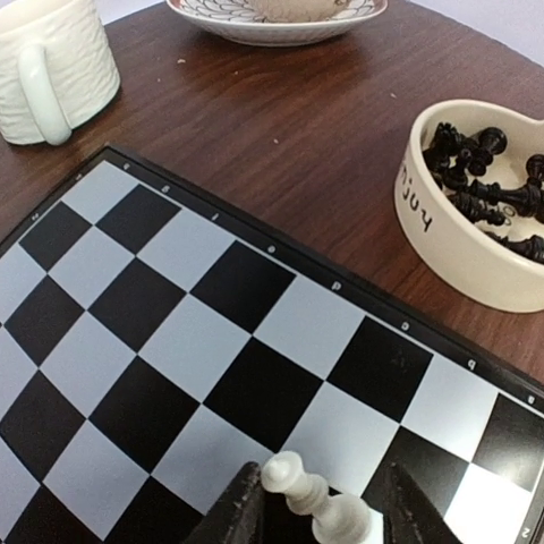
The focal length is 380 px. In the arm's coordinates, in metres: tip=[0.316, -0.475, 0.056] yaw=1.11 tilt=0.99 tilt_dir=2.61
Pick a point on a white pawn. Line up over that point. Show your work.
White pawn: at (341, 516)
Spot straight below the gripper: (319, 483)
Gap right in the picture ≈ 0.008 m
Gap up in the picture ≈ -0.011 m
Picture right, in the arm's axes = (cos(yaw), sin(yaw)) = (cos(1.11), sin(1.11)) = (0.445, 0.896)
Picture up, in the arm's axes = (-sin(yaw), cos(yaw)) = (-0.896, 0.445)
Move = gap right × picture right + gap up × picture up = 0.008 × (0.445, 0.896) + (-0.011) × (-0.896, 0.445) = (0.013, 0.002) m
Goal = tip + move = (0.316, -0.475) + (0.013, 0.002) = (0.329, -0.473) m
Length of the move = √(0.013² + 0.002²) = 0.013 m
Lined up before moving (within 0.02 m)? 0.013 < 0.02, so yes
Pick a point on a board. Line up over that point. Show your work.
Board: at (147, 342)
Spot straight below the gripper: (319, 483)
Gap right in the picture ≈ -0.065 m
Gap up in the picture ≈ 0.046 m
Picture right, in the arm's axes = (cos(yaw), sin(yaw)) = (cos(1.11), sin(1.11)) = (0.445, 0.896)
Picture up, in the arm's axes = (-sin(yaw), cos(yaw)) = (-0.896, 0.445)
Move = gap right × picture right + gap up × picture up = -0.065 × (0.445, 0.896) + 0.046 × (-0.896, 0.445) = (-0.070, -0.038) m
Goal = tip + move = (0.316, -0.475) + (-0.070, -0.038) = (0.246, -0.513) m
Length of the move = √((-0.070)² + (-0.038)²) = 0.080 m
Lined up before moving (within 0.02 m)? 0.080 ≥ 0.02, so no
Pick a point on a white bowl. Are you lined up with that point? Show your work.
White bowl: at (495, 277)
Spot straight below the gripper: (319, 483)
Gap right in the picture ≈ 0.078 m
Gap up in the picture ≈ 0.082 m
Picture right, in the arm's axes = (cos(yaw), sin(yaw)) = (cos(1.11), sin(1.11)) = (0.445, 0.896)
Picture up, in the arm's axes = (-sin(yaw), cos(yaw)) = (-0.896, 0.445)
Move = gap right × picture right + gap up × picture up = 0.078 × (0.445, 0.896) + 0.082 × (-0.896, 0.445) = (-0.039, 0.106) m
Goal = tip + move = (0.316, -0.475) + (-0.039, 0.106) = (0.277, -0.369) m
Length of the move = √((-0.039)² + 0.106²) = 0.113 m
Lined up (within 0.02 m)? 0.113 ≥ 0.02, so no
